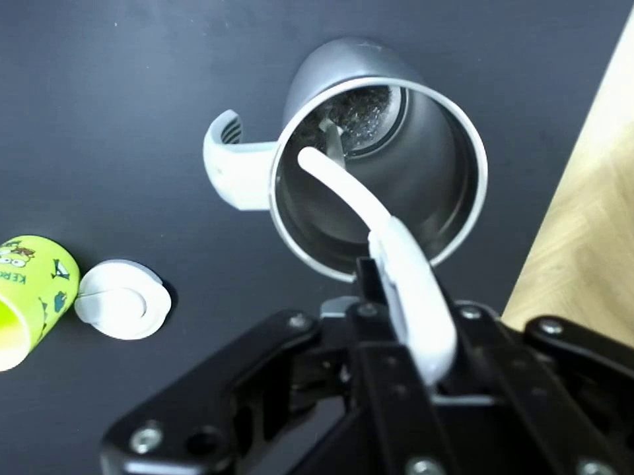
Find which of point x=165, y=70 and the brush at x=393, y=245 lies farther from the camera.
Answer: point x=165, y=70
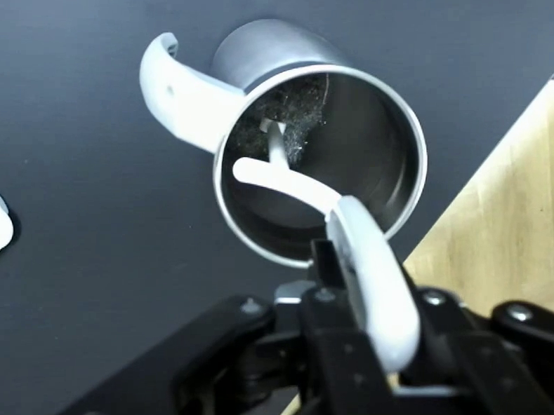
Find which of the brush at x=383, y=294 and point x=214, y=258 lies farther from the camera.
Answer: point x=214, y=258
